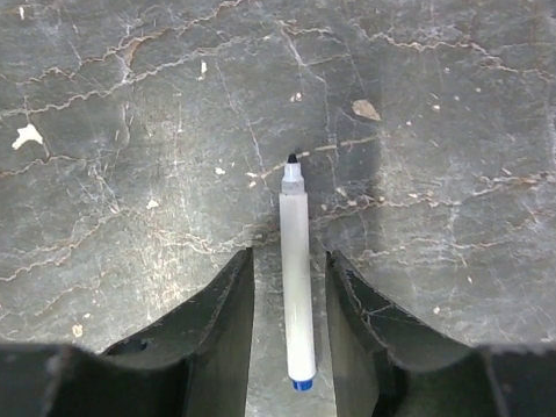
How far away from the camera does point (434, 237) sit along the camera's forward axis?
0.151 meters

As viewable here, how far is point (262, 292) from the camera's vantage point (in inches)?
6.34

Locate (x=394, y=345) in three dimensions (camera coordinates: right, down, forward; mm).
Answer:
(20, 23, 75)

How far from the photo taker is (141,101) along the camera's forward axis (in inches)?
5.77

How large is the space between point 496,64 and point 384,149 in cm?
4.1

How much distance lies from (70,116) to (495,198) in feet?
0.463

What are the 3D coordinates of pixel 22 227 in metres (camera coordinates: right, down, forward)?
(-0.090, 0.007, 0.162)

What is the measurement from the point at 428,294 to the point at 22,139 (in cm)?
14.8

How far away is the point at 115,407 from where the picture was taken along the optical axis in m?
0.040

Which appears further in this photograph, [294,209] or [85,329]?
[85,329]

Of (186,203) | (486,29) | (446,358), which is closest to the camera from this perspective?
(446,358)

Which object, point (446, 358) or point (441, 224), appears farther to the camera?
point (441, 224)

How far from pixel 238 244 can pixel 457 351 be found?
9.6cm

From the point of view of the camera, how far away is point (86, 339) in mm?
172

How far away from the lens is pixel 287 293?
154mm

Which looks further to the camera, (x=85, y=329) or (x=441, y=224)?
(x=85, y=329)

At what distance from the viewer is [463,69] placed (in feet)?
0.445

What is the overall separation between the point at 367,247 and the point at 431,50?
0.066 meters

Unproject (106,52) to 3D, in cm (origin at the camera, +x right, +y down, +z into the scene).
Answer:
(-5.3, -4.9, 14.3)

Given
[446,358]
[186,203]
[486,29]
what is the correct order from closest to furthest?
[446,358], [486,29], [186,203]

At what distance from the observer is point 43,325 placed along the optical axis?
0.172 meters

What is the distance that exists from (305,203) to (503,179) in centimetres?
6.4

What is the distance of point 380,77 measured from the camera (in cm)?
13.8
